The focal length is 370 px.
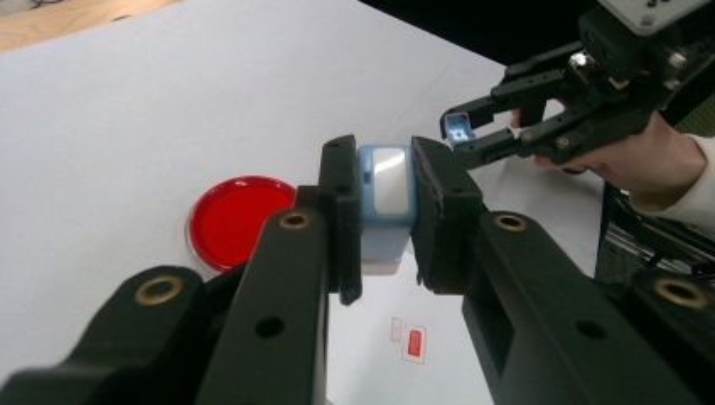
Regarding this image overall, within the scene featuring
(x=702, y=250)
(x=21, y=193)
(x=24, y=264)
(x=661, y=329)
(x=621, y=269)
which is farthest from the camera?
(x=621, y=269)

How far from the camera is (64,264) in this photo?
202mm

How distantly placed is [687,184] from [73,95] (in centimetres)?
48.4

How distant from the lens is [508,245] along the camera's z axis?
2.80 inches

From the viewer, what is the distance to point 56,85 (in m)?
0.297

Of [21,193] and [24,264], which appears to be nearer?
[24,264]

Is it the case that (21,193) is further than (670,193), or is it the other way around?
(670,193)

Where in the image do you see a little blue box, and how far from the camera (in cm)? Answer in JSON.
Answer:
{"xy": [385, 203], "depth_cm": 10.1}

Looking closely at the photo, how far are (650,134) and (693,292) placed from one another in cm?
24.5

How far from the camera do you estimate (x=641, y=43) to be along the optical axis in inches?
7.95

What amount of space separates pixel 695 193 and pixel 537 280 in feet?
0.988

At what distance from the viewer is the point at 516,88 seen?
263 mm

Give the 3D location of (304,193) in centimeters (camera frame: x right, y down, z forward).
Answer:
(-1.4, -0.2, 9.7)

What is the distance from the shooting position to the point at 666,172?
26.5 cm

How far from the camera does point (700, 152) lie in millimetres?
266

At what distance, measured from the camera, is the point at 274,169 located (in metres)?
0.281

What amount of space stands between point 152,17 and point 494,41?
558mm

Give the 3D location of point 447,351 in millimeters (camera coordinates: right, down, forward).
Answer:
(54, 88, 213)
